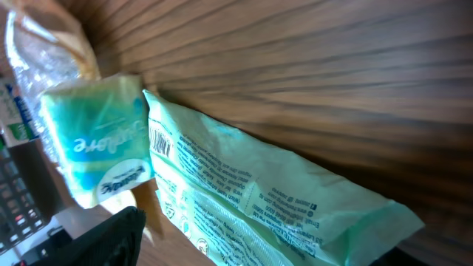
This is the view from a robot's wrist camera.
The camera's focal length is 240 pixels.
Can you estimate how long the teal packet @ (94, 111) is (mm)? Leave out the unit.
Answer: 68
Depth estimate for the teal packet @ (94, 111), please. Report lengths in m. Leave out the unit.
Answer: 0.127
